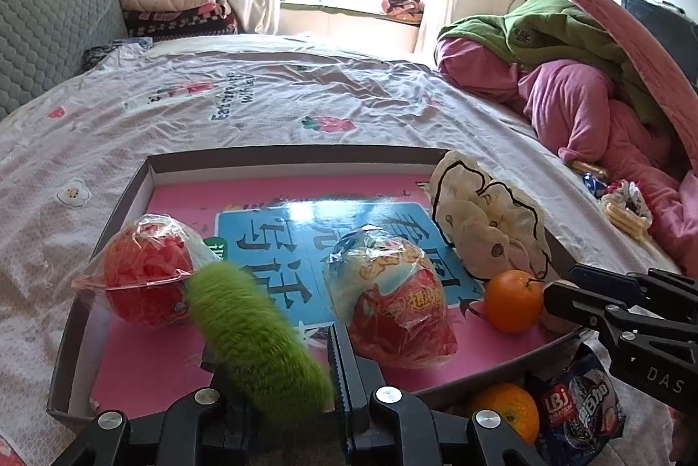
To set a cup at the far left of the pair in the image, next to which object should it go, the cream scrunchie or the red wrapped ball?
the red wrapped ball
In 'the red wrapped ball is ___ the camera than the cream scrunchie', which phrase, closer to or farther from, would make the sentence right?
closer to
If a cursor that belongs on the cream scrunchie sat on the red wrapped ball instead, which way would it be off, right or left?
left
After spinning the image a half circle, would the shallow grey box located at column 65, row 354 lie right or left of centre?
right
Would it be correct to say the cream scrunchie sits farther from the lens than the red wrapped ball?
yes
After spinning the image half a turn, is the shallow grey box located at column 65, row 354 on the right-hand side?
yes
